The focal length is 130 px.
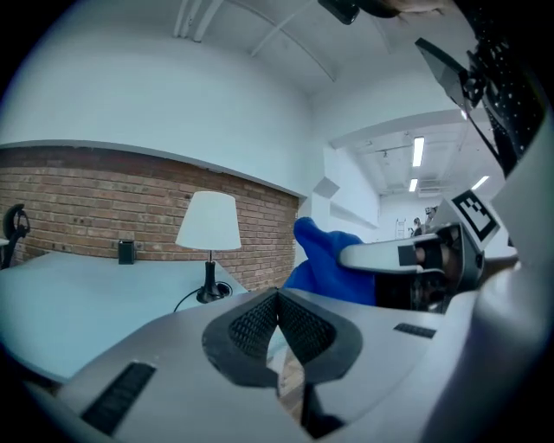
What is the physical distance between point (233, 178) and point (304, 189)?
2.545 ft

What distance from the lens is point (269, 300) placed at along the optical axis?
92 mm

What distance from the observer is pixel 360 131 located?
113.1cm

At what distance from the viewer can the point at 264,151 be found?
3.489 ft

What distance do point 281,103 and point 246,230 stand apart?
1508 mm

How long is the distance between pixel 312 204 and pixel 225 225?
1.184 metres

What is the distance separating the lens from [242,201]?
1.093m

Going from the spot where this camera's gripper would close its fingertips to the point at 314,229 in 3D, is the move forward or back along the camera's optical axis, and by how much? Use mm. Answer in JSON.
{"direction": "forward", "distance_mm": 36}

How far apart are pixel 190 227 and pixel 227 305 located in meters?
0.337

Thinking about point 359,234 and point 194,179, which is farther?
point 359,234

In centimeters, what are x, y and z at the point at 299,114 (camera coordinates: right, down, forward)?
(31.0, -143.3, 141.2)

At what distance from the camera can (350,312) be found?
63 mm

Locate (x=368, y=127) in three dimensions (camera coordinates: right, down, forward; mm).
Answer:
(990, -1035, 1047)

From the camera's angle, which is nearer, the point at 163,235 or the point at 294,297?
the point at 294,297

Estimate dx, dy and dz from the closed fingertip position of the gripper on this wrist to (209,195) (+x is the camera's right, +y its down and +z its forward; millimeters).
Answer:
(-209, -139, 256)

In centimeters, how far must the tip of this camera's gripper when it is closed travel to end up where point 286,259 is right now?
138.3

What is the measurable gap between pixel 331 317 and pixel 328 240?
88 mm

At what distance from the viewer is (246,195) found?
1.112m

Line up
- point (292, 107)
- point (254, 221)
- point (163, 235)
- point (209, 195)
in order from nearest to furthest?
point (209, 195)
point (163, 235)
point (254, 221)
point (292, 107)

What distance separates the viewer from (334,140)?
4.512 feet

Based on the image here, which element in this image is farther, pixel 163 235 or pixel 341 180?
pixel 341 180

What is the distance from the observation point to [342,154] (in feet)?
7.311

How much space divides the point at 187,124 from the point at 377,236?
6.990 metres

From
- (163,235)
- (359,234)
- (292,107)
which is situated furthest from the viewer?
(359,234)

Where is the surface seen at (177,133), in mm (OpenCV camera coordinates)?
(-635, -576, 618)

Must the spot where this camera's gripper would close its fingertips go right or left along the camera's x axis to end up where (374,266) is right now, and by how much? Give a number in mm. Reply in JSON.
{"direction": "right", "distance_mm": 82}

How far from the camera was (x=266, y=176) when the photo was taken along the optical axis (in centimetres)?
108.2
